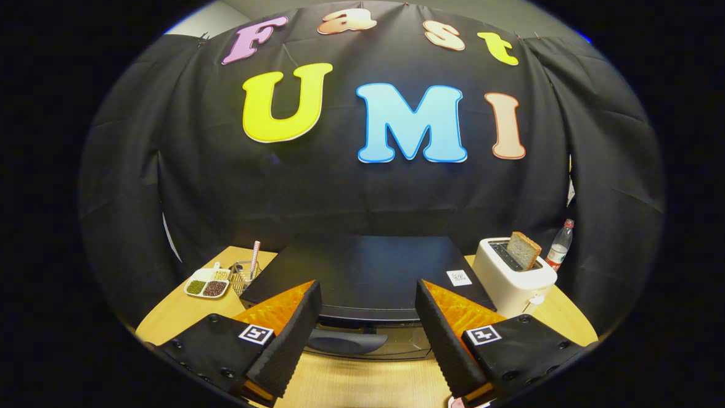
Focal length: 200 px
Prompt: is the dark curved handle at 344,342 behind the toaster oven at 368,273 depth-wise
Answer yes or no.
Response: no

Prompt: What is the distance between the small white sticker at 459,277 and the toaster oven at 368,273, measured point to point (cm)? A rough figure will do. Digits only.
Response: 14

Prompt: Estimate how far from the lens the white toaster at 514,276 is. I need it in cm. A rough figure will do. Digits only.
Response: 25

